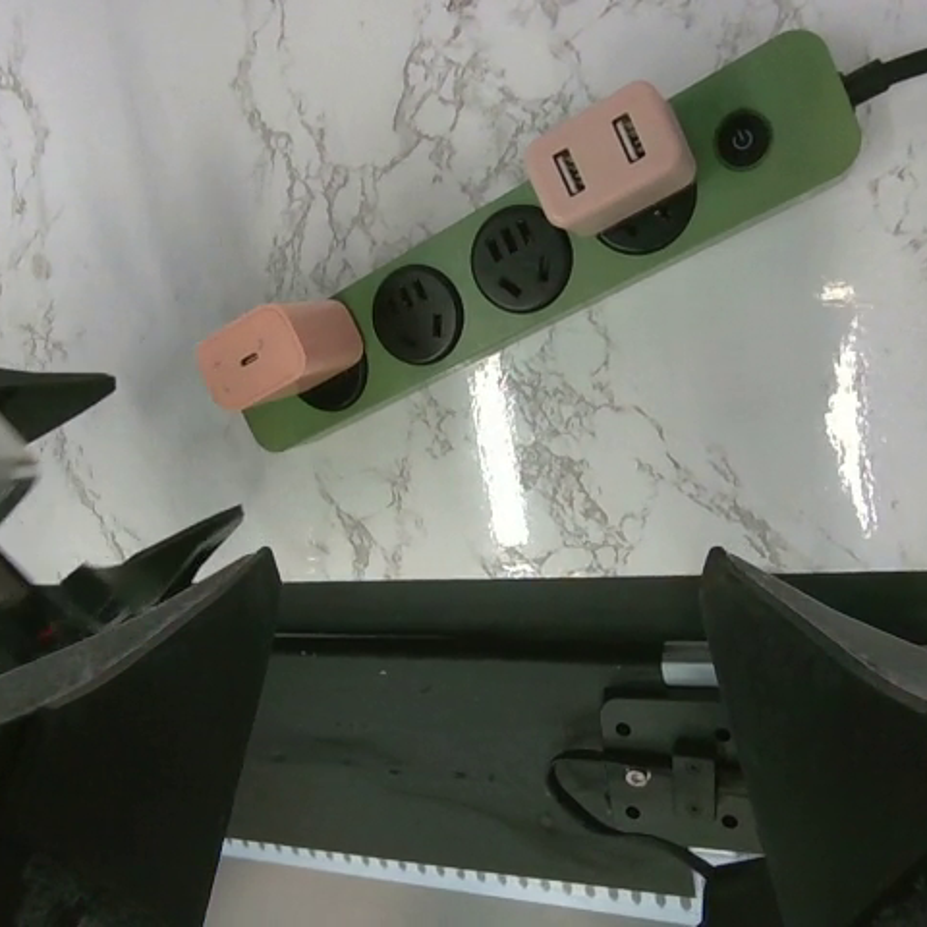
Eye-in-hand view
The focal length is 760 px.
Laying a cloth over one half of the frame, left or right, which half leaves the green socket strip covered? Answer: right
Suppose a check flags an error unless the green socket strip sits right of the gripper from the camera's view. Would the check pass? Answer: yes
In the camera image, which side of the power button at <742, 140>, left or right, is the one farther from the gripper? Answer: right
